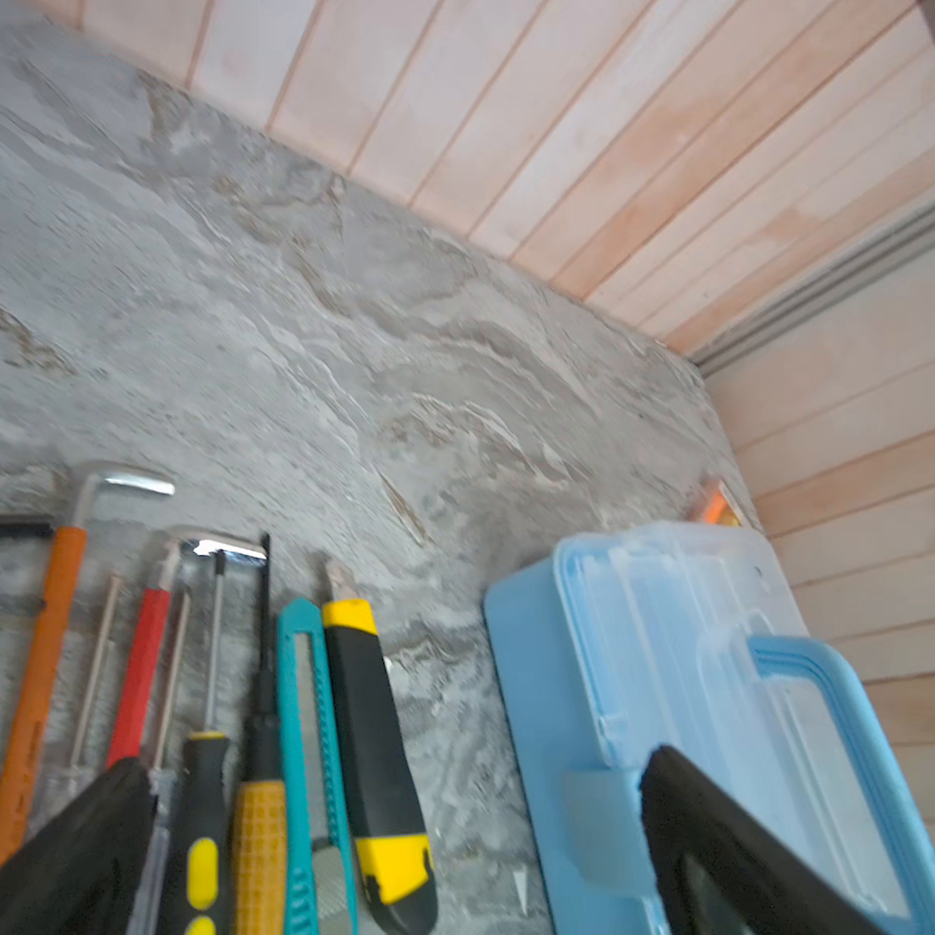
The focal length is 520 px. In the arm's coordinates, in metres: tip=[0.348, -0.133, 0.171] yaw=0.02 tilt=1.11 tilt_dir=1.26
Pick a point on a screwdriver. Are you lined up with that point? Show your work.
Screwdriver: at (194, 884)
Where the gripper would land, going straight down: (177, 808)
Error right in the image ≈ 0.009 m
Error up in the image ≈ -0.022 m
Image right, in the arm's axes = (cos(yaw), sin(yaw)) = (cos(0.02), sin(0.02)) = (1.000, 0.020)
Image up, in the arm's axes = (-sin(yaw), cos(yaw)) = (-0.020, 1.000)
Move = error right × image right + error up × image up = 0.009 × (1.000, 0.020) + (-0.022) × (-0.020, 1.000) = (0.009, -0.022) m
Target = tip + move = (0.348, -0.133) + (0.009, -0.022) = (0.357, -0.155) m
Length of the move = √(0.009² + (-0.022)²) = 0.024 m
Lined up (within 0.02 m)? 0.024 ≥ 0.02, so no
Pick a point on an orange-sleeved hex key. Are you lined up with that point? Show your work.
Orange-sleeved hex key: at (95, 475)
Where the gripper would land, going straight down: (177, 808)
Error right in the image ≈ -0.059 m
Error up in the image ≈ 0.119 m
Image right, in the arm's axes = (cos(yaw), sin(yaw)) = (cos(0.02), sin(0.02)) = (1.000, 0.020)
Image up, in the arm's axes = (-sin(yaw), cos(yaw)) = (-0.020, 1.000)
Move = error right × image right + error up × image up = -0.059 × (1.000, 0.020) + 0.119 × (-0.020, 1.000) = (-0.061, 0.118) m
Target = tip + move = (0.348, -0.133) + (-0.061, 0.118) = (0.287, -0.015) m
Length of the move = √((-0.061)² + 0.118²) = 0.133 m
Lined up (within 0.02 m)? 0.133 ≥ 0.02, so no
